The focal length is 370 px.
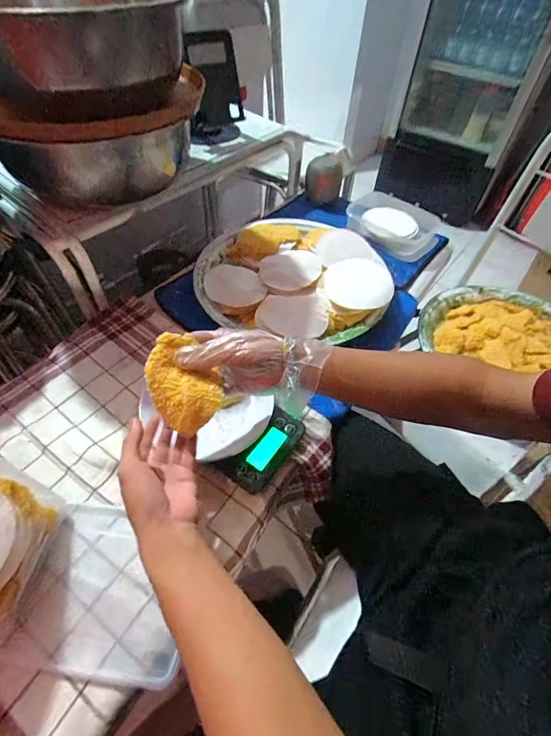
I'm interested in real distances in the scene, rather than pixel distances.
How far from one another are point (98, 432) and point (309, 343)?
339 millimetres

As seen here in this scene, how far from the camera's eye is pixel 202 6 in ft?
3.55

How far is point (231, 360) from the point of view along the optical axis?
16.32 inches

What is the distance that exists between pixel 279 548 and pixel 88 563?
1.902 ft

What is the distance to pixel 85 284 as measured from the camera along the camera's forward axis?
2.103 ft

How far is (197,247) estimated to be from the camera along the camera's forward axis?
4.212ft

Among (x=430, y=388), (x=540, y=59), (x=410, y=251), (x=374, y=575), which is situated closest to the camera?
(x=430, y=388)

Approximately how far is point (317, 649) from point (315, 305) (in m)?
0.50

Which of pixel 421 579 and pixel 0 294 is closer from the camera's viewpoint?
pixel 421 579

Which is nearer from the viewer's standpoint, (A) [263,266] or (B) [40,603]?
(B) [40,603]

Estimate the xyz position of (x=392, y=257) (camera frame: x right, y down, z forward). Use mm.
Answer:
(262, -249, 815)

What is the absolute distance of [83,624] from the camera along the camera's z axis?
0.40 meters

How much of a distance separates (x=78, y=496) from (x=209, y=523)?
17.4 centimetres

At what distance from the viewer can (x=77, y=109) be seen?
19.53 inches

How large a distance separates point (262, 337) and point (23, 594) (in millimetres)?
386

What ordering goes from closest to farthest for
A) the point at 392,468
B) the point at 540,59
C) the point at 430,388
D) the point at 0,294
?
1. the point at 430,388
2. the point at 392,468
3. the point at 0,294
4. the point at 540,59

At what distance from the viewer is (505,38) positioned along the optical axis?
139.1cm

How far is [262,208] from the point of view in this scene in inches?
65.94

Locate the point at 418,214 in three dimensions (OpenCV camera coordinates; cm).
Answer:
(50.2, -53.8, 126.3)

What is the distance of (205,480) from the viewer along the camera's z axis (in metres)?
0.50

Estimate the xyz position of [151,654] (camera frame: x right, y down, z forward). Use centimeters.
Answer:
(-12.9, 29.8, 39.1)

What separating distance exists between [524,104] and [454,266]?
67.9cm

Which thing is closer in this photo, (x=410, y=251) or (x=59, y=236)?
(x=59, y=236)
